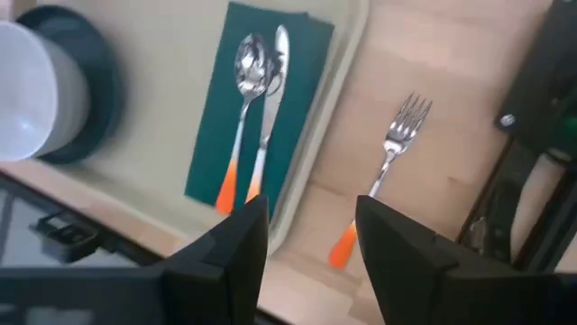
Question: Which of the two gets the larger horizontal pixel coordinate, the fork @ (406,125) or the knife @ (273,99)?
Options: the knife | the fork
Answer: the fork

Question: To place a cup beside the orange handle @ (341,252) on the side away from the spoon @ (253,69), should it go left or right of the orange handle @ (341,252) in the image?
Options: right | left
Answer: right

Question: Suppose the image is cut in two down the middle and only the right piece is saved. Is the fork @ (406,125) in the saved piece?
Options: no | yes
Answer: yes

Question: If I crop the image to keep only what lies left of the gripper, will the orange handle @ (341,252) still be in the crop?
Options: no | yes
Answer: no

